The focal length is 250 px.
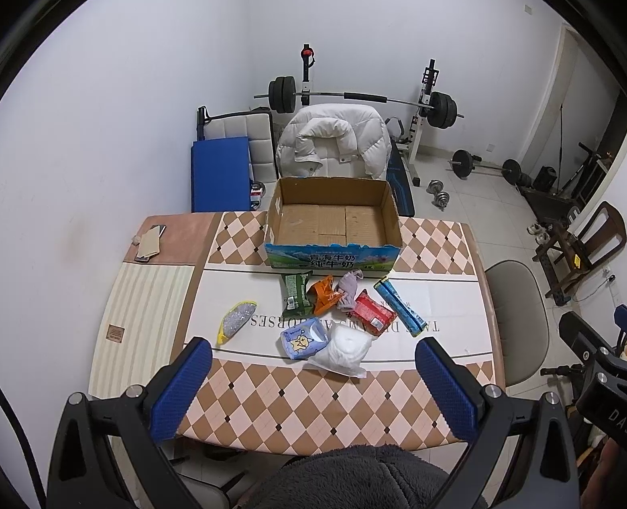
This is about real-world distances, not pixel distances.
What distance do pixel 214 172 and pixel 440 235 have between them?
3.332ft

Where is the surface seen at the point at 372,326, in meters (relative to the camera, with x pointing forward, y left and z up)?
(0.536, -0.136, -0.166)

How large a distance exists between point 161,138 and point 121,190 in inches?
12.13

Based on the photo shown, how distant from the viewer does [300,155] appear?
3.683 ft

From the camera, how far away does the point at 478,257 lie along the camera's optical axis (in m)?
0.652

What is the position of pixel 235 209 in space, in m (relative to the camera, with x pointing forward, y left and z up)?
(1.112, 0.370, 0.217)

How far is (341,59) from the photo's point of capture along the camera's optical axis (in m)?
1.548

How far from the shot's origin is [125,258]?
2.162 feet

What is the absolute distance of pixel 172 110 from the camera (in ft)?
2.617

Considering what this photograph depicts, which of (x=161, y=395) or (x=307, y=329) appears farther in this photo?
(x=307, y=329)

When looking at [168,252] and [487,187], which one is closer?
[168,252]

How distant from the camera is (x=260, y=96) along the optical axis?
160.0 centimetres

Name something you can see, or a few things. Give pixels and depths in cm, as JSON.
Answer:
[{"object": "empty cardboard box", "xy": [333, 222], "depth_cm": 72.1}, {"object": "white jacket", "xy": [333, 143], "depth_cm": 114.1}, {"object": "table", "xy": [295, 399], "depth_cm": 45.1}, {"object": "yellow-edged glittery pouch", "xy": [236, 321], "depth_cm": 54.1}, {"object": "grey chair", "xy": [517, 319], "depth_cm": 48.0}]

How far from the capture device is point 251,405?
0.439m

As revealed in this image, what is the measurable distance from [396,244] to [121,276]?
841 millimetres

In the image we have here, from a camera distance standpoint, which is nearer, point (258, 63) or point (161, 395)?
point (161, 395)

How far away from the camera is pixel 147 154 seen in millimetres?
714

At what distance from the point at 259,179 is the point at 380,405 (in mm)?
1204
